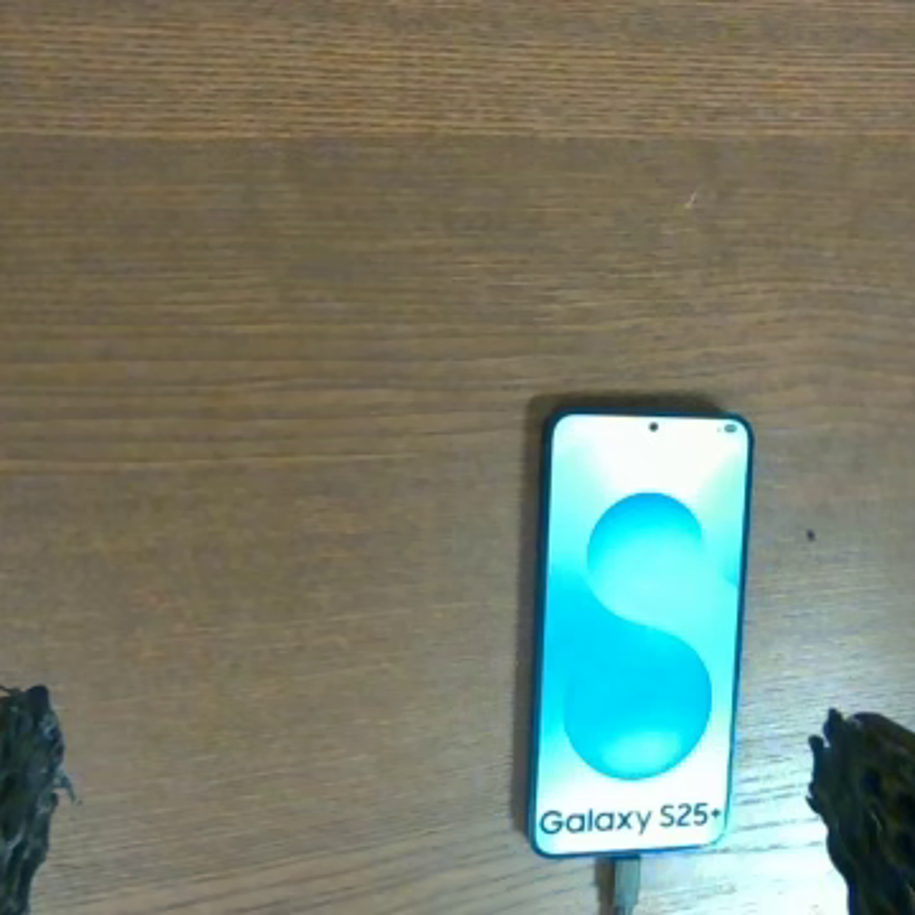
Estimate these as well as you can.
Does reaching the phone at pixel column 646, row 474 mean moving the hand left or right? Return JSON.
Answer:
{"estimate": "right"}
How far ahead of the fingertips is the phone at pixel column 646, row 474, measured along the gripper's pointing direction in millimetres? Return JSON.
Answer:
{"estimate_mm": 185}
